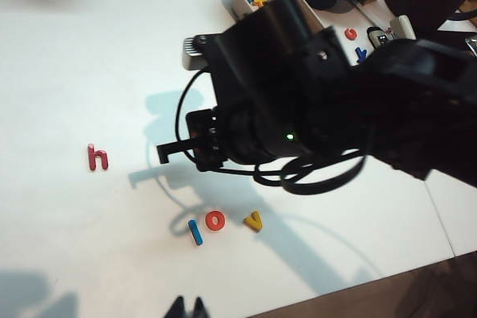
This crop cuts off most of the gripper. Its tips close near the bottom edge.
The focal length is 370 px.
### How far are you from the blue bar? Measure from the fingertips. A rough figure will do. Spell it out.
Three hundred fifty millimetres.

